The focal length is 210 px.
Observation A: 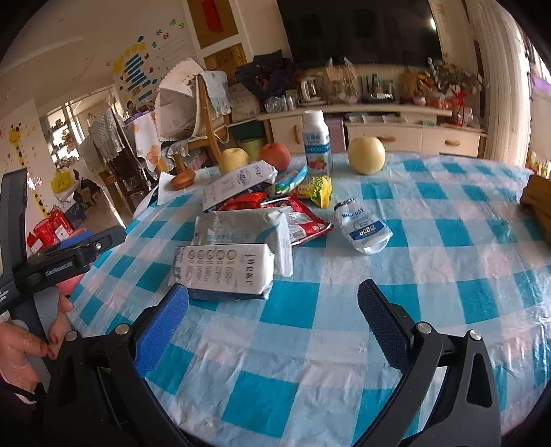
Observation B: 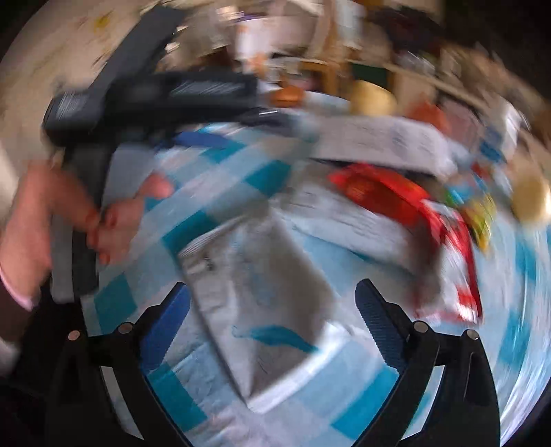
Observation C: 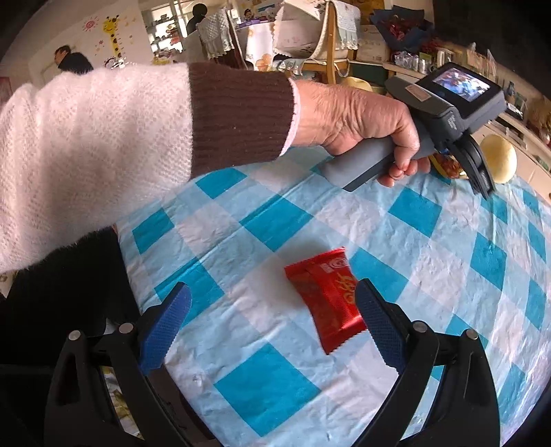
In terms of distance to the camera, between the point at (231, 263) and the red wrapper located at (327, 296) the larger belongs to the point at (231, 263).
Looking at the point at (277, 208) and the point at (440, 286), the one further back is the point at (277, 208).
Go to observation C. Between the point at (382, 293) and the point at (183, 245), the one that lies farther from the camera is the point at (183, 245).
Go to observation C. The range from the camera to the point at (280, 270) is 17.9 cm.
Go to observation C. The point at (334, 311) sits 12.4 cm from the camera.
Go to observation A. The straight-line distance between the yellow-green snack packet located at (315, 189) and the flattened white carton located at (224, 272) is 20.0 cm.
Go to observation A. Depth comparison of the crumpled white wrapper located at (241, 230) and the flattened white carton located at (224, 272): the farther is the crumpled white wrapper.
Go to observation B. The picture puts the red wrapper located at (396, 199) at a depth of 15.6 cm.
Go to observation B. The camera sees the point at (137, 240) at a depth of 21.2 cm.
